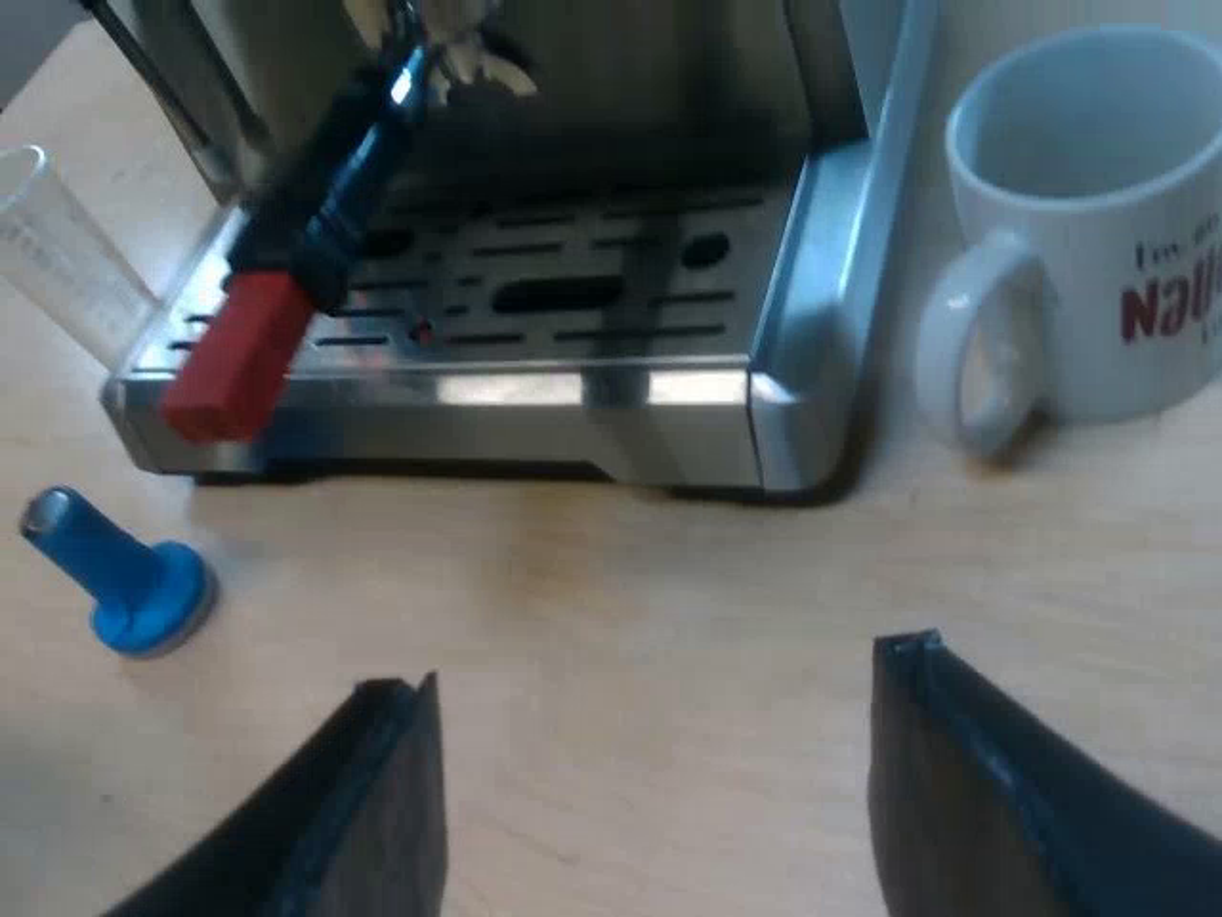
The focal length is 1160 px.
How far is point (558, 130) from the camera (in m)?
0.48
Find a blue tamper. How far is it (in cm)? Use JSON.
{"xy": [155, 591], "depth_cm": 47.5}
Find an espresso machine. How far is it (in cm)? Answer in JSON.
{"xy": [617, 272], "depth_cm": 43.6}
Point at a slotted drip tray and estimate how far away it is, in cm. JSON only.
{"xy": [566, 277], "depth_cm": 44.5}
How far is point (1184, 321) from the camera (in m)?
0.36
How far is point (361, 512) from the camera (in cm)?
49.1
